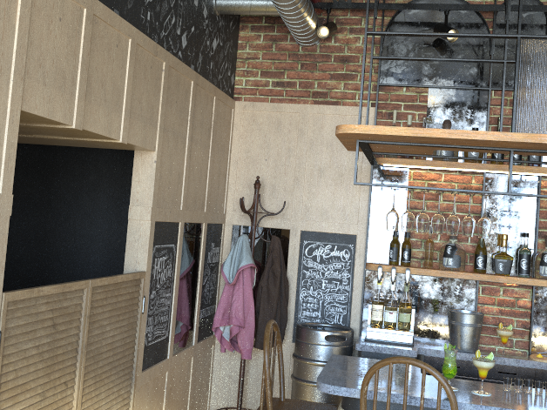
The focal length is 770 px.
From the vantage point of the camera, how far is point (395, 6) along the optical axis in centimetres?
504

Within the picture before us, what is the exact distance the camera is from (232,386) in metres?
5.38

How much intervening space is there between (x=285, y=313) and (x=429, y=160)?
1.39 metres

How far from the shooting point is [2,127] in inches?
94.3

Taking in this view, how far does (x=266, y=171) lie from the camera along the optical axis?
5.39m

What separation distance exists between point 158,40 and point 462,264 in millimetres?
2475

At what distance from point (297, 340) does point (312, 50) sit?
1996mm

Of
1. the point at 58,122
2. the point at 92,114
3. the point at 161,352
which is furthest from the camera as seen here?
the point at 161,352

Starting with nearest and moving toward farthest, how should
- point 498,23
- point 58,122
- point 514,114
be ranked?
point 58,122 → point 514,114 → point 498,23

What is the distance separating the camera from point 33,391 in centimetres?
278

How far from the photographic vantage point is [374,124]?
207 inches

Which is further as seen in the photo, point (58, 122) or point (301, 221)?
point (301, 221)

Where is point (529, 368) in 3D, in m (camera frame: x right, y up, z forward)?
(1.55, -0.99, 4.82)

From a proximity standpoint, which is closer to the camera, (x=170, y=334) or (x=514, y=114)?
(x=514, y=114)

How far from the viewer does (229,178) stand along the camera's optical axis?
5.43 metres

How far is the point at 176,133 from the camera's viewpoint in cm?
417

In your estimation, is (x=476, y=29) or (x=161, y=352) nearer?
(x=161, y=352)

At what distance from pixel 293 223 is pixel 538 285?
1.61 metres

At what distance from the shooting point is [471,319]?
4.88 meters

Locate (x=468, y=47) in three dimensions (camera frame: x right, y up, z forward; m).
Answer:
(1.30, 1.06, 5.18)

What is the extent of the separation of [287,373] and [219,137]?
1.67 metres

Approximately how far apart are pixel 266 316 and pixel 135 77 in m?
2.14

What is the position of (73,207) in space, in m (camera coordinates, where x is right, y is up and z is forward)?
(-1.32, -0.02, 5.01)
